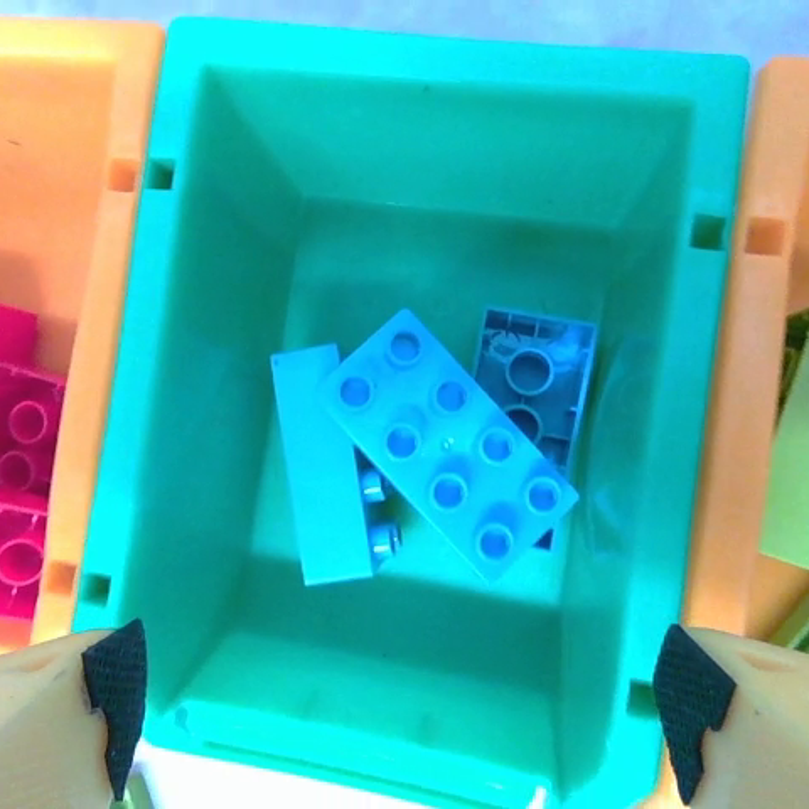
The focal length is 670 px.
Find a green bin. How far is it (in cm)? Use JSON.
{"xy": [218, 337], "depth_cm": 16.7}
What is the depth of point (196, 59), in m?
0.141
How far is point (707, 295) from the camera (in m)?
0.124
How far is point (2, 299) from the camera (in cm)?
23.0
